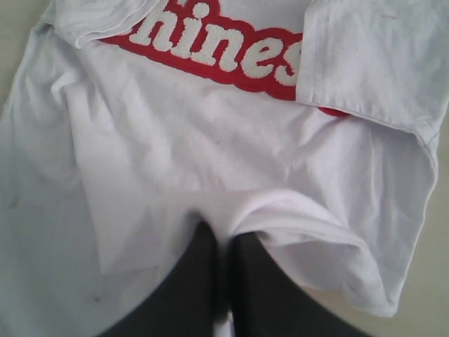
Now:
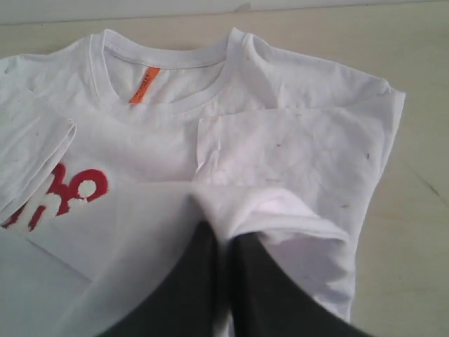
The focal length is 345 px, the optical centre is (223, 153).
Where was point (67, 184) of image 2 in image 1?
[183, 5]
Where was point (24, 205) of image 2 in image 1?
[144, 19]
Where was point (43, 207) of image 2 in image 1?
[161, 23]
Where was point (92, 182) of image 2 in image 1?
[206, 5]
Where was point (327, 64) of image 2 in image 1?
out of view
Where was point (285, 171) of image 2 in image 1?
[402, 10]
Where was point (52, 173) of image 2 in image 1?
out of view
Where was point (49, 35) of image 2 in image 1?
out of view
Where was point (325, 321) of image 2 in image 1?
on the gripper
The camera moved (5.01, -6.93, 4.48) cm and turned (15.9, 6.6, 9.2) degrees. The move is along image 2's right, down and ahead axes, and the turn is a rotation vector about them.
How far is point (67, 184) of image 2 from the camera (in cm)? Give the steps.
In image 1: (183, 5)
Lens distortion: small
Without the rotation = (183, 5) rotated by (-15.9, -6.6, -9.2) degrees = (132, 117)
Disparity in y = 117 − 184 = -67 px
Pixels from centre = 117 − 153 = -36 px
Depth = (focal length × move down − pixels from centre × move ahead) ÷ disparity = (345 × (-6.93) − (-36) × 4.48) ÷ (-67) = (-2390.85 − (-161.28)) ÷ (-67) = -2229.57 ÷ (-67) = 33.3 cm
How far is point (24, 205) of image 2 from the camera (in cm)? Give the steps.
In image 1: (144, 19)
Lens distortion: small
Without the rotation = (144, 19) rotated by (-15.9, -6.6, -9.2) degrees = (94, 135)
Disparity in x = 94 − 24 = 70 px
Pixels from centre = 94 − 223 = -129 px
Depth = (focal length × move right − pixels from centre × move ahead) ÷ disparity = (345 × 5.01 − (-129) × 4.48) ÷ 70 = (1728.45 − (-577.92)) ÷ 70 = 2306.37 ÷ 70 = 32.9 cm
